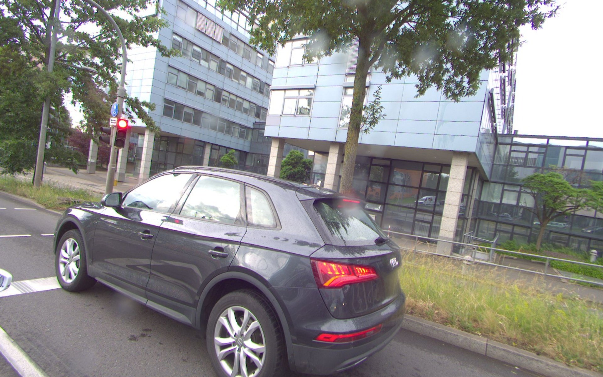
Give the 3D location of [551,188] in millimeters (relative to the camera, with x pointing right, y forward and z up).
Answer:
(13985, 17396, 424)

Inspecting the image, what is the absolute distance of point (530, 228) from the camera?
26.3 metres

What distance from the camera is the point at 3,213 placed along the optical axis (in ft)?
27.3

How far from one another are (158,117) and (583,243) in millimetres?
40037

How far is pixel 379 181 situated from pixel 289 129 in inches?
394

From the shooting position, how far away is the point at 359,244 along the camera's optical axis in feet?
10.4

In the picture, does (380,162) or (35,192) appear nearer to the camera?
(35,192)

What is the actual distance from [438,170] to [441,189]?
1510 mm

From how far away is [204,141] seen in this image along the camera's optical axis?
37889 mm

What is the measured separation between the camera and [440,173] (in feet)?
72.5

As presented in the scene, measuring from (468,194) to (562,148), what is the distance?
11571mm

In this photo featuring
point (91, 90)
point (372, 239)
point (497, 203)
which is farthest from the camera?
point (497, 203)

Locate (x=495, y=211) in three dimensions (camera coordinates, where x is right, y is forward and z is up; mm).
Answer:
(17274, 27737, -1278)

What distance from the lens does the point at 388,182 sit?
2916 cm

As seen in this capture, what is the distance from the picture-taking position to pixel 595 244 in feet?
93.3

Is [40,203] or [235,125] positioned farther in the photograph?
[235,125]

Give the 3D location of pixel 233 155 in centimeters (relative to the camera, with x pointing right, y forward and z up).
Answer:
(-815, 3653, 469)

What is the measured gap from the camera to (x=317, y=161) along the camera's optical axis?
27724 millimetres

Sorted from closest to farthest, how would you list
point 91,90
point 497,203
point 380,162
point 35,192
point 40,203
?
point 40,203 < point 35,192 < point 91,90 < point 380,162 < point 497,203

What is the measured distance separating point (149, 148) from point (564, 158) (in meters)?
38.3

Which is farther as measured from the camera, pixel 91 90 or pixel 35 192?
pixel 91 90

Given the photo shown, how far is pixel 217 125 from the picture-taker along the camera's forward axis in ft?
128

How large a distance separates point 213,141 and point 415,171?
84.4ft
